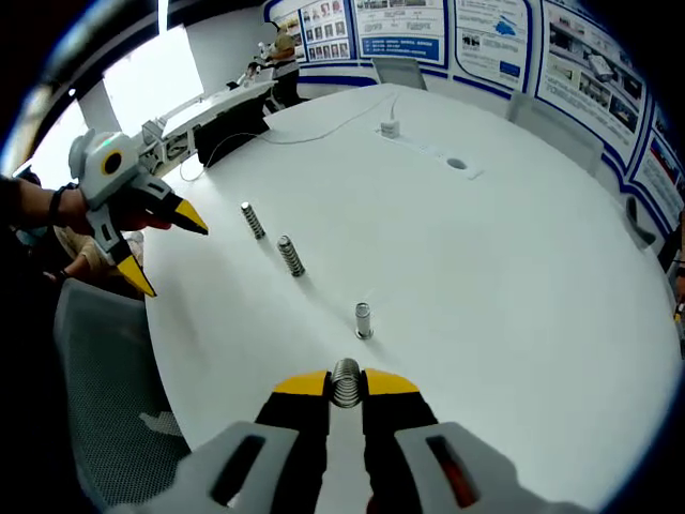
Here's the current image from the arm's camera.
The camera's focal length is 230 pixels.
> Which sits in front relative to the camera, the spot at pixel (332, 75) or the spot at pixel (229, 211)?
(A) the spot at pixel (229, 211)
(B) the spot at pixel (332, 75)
(A)
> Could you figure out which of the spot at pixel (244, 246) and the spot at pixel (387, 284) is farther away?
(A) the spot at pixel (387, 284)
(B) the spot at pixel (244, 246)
(B)
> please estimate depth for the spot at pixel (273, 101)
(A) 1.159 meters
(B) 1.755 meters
(B)
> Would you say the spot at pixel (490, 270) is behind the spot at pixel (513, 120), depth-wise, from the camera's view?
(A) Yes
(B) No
(B)
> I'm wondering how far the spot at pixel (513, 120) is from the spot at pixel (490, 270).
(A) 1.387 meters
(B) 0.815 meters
(B)
